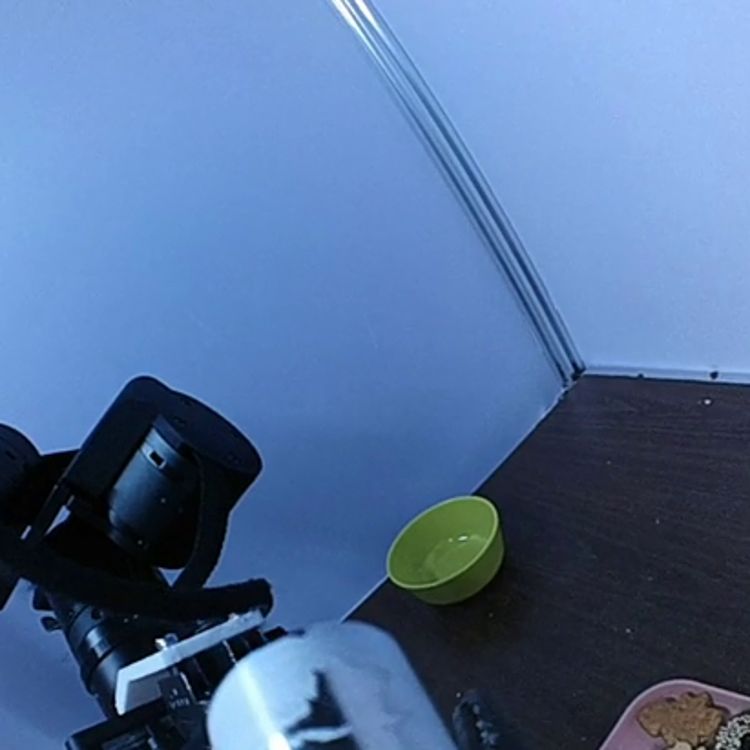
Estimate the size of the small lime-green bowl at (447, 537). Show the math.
Real size ≈ 10.9 cm
Edge pixels: (393, 581), (499, 528)
Size in the image = sqrt((499 - 393)^2 + (581 - 528)^2) = 119 px
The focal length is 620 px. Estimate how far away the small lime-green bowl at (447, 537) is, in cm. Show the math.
Distance = focal length * real size / size in the image = 620 * 10.9 / 119 = 56.8 cm
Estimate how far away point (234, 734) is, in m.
0.067
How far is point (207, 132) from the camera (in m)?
0.580
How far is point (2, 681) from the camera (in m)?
0.522
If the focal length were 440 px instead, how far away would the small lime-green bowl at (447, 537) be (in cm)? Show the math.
Distance = focal length * real size / size in the image = 440 * 10.9 / 119 = 40.3 cm
